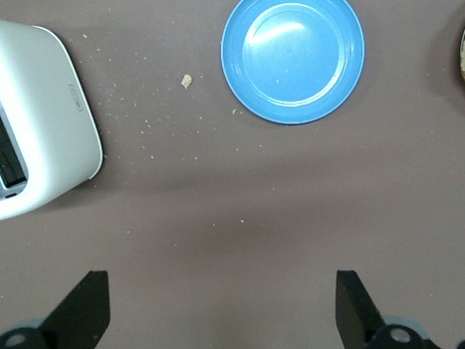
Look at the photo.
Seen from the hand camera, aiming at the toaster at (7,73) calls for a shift up.
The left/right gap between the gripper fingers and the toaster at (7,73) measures 24 centimetres to the left.
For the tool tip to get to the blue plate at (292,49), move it 7 centimetres to the right, 15 centimetres up and 39 centimetres forward.
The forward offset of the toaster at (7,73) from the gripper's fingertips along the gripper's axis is 25 centimetres.
